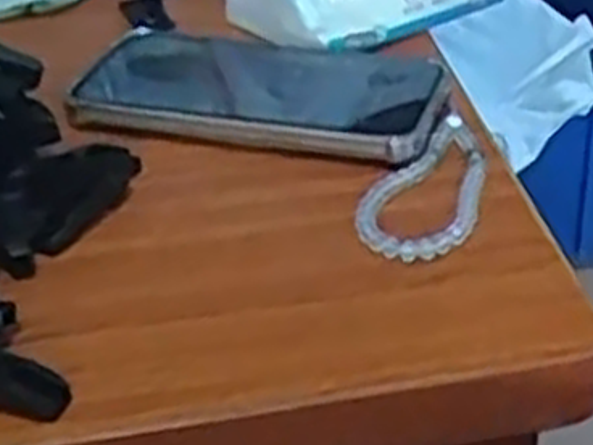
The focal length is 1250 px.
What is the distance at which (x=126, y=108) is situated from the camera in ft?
1.906

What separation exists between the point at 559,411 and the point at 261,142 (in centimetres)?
18.7

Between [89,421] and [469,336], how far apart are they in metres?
0.133

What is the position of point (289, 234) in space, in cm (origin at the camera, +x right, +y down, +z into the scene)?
(-0.3, 0.5, 50.4)

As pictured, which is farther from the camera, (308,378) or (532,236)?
(532,236)

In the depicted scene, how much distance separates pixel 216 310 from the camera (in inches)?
18.35

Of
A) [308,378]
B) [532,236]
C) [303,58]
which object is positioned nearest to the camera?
[308,378]

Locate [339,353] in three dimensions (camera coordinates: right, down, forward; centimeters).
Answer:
(1.5, 4.6, 44.1)

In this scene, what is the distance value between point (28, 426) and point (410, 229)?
0.553ft

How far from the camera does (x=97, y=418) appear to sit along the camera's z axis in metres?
0.423

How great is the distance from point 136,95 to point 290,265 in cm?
14.8

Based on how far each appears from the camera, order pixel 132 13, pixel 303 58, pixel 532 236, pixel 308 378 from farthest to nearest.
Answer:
1. pixel 132 13
2. pixel 303 58
3. pixel 532 236
4. pixel 308 378

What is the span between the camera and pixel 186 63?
0.617 metres

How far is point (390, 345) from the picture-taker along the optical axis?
442 mm

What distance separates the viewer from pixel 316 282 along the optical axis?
0.478 m

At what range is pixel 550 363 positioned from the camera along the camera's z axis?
1.428ft

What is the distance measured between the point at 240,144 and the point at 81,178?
0.073 m

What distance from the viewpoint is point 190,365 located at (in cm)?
44.3

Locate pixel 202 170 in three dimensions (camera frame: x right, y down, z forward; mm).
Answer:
(-40, -23, 547)

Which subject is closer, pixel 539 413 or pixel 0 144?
pixel 539 413

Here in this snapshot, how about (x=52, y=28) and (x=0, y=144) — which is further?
(x=52, y=28)

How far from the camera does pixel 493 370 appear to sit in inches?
17.07

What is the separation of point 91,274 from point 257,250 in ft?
0.210
